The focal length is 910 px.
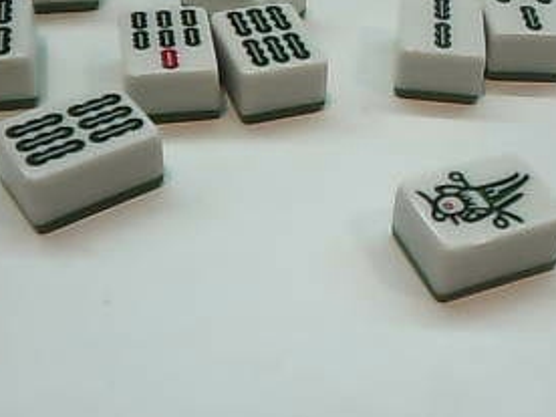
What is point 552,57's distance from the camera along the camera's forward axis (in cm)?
34.5

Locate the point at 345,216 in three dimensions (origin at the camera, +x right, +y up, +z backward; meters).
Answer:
(0.022, -0.003, -0.296)

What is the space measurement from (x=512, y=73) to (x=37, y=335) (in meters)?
0.201

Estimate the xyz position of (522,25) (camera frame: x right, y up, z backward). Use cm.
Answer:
(9.4, 7.0, -34.2)

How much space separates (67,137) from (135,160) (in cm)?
2.2

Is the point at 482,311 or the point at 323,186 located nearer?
the point at 482,311

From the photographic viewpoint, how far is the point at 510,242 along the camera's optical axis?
26.3 centimetres

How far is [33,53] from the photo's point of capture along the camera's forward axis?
0.323 metres

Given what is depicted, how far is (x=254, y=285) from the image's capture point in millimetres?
273

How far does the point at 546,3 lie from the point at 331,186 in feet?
0.417

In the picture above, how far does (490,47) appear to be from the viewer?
343 mm

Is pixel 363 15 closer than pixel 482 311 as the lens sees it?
No

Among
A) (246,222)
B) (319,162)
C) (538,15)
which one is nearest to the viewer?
(246,222)

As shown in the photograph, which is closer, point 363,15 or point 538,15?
point 538,15

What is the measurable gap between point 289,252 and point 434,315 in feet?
0.158

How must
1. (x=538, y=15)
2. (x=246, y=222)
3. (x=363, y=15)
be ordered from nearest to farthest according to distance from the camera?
(x=246, y=222) → (x=538, y=15) → (x=363, y=15)

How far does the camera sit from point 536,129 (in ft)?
1.086

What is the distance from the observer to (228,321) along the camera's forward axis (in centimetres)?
26.4

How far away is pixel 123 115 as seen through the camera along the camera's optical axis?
0.296 m

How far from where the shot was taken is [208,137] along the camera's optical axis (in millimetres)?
323

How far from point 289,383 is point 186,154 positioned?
0.100m

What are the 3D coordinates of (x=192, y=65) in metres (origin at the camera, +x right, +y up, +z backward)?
(-0.030, 0.050, -0.317)

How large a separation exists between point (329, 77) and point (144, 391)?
0.154m
